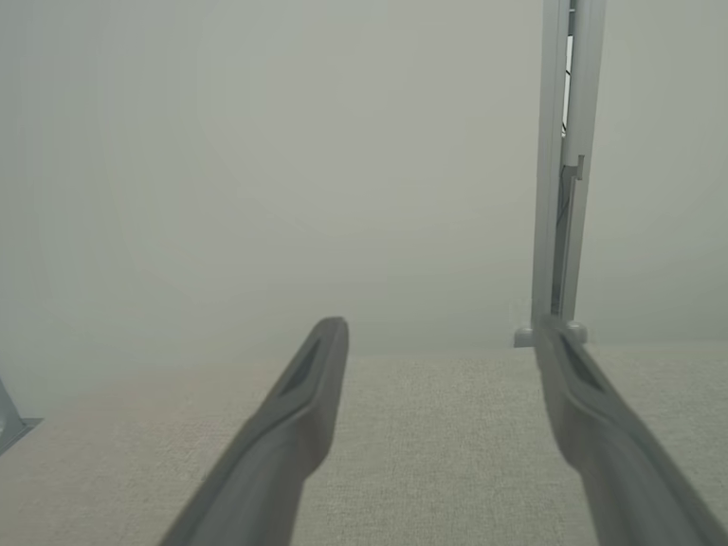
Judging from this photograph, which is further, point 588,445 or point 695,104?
point 695,104

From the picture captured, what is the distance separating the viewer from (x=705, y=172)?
57.6 centimetres

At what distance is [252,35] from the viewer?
620 millimetres

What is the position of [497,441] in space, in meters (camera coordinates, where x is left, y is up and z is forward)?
(-0.091, -0.116, 0.304)

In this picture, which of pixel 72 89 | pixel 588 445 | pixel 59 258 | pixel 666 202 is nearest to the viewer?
pixel 588 445

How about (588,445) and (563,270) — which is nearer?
(588,445)

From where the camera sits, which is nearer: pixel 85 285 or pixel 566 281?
pixel 566 281

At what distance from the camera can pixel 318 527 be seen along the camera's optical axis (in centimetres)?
26.5

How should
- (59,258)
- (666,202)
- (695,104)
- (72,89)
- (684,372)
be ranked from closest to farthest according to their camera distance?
(684,372) < (695,104) < (666,202) < (72,89) < (59,258)

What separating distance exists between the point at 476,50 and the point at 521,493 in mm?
520

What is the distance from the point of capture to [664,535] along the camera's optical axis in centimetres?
5.1

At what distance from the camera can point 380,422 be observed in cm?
34.7

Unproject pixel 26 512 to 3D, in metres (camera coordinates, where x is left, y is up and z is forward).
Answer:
(0.219, -0.156, 0.327)

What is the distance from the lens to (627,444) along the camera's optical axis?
63mm

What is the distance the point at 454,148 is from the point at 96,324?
0.645 metres

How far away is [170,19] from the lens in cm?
63.1

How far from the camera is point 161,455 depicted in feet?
1.171

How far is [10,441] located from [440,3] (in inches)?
41.07

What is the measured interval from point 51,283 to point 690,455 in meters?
0.897

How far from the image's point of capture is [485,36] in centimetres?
56.8

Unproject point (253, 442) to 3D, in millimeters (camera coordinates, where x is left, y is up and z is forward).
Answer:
(17, -26, 74)

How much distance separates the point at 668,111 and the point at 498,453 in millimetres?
530

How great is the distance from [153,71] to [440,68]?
1.213 feet
